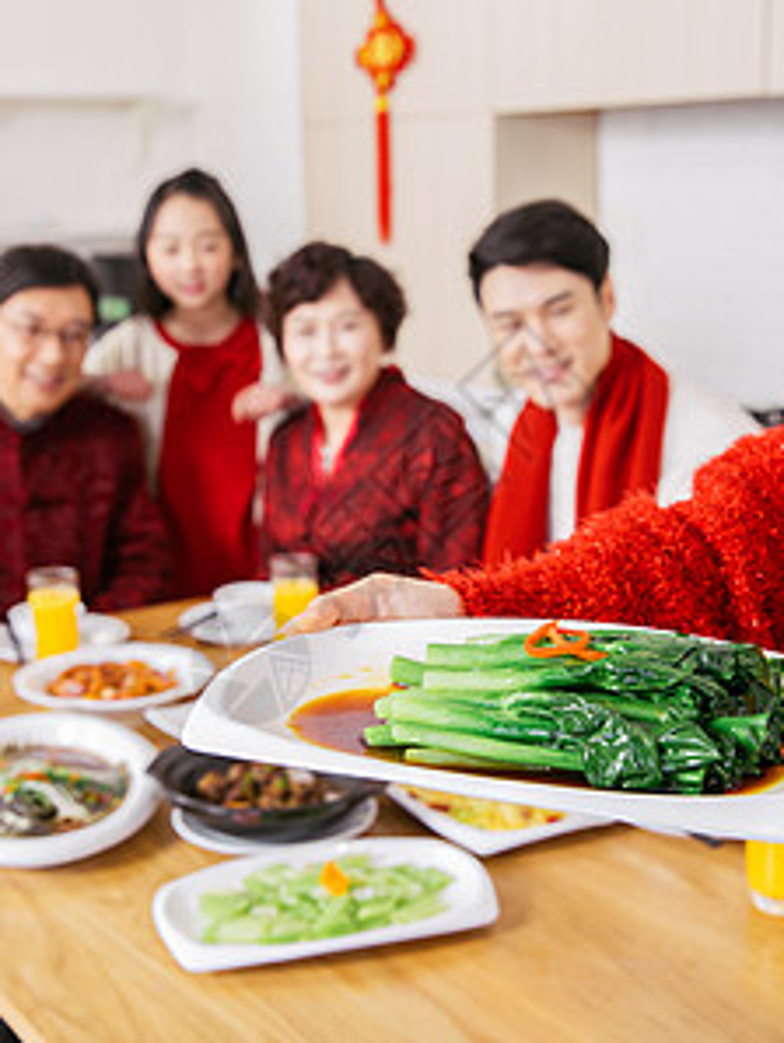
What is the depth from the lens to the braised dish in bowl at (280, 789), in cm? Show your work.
Edge pixels: (155, 757), (377, 796)
True span across the line of sight ≈ 25.5 cm
Span in the image = sqrt((377 - 155)^2 + (796 - 757)^2) = 225 px
Focal length ≈ 1430 px
Depth = focal length * true span / span in the image = 1430 * 25.5 / 225 = 162.1 cm
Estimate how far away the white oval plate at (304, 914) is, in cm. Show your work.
Edge pixels: (154, 927), (490, 872)
True span across the line of sight ≈ 33.2 cm
Span in the image = sqrt((490 - 154)^2 + (927 - 872)^2) = 340 px
Depth = focal length * true span / span in the image = 1430 * 33.2 / 340 = 139.6 cm
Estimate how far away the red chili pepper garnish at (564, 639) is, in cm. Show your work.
Edge pixels: (523, 646), (604, 651)
True span across the line of sight ≈ 5.3 cm
Span in the image = sqrt((604 - 523)^2 + (651 - 646)^2) = 81 px
Depth = focal length * true span / span in the image = 1430 * 5.3 / 81 = 93.6 cm
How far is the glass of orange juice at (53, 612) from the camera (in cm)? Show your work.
Edge pixels: (50, 566), (60, 654)
True span across the line of sight ≈ 14.5 cm
Span in the image = sqrt((60 - 50)^2 + (654 - 566)^2) = 89 px
Depth = focal length * true span / span in the image = 1430 * 14.5 / 89 = 233.0 cm
